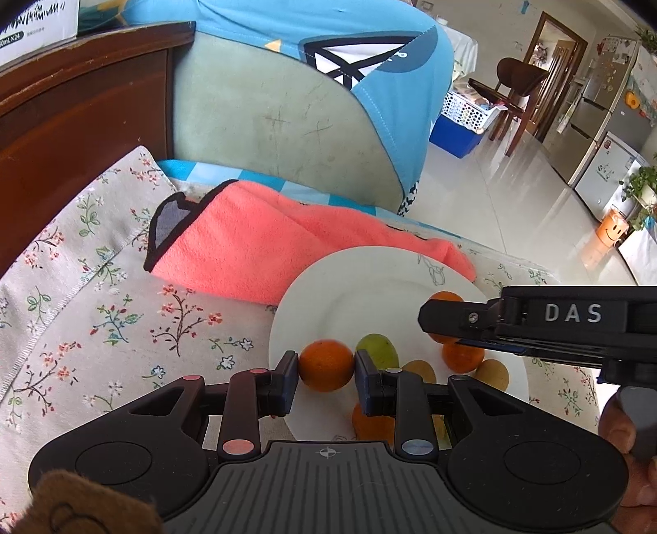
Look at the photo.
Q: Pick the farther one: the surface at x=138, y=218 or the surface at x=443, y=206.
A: surface at x=443, y=206
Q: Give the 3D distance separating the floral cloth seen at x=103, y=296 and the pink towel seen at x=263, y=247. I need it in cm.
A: 13.6
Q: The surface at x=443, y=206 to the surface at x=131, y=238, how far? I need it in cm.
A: 108.1
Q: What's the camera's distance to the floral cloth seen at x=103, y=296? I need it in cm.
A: 19.1
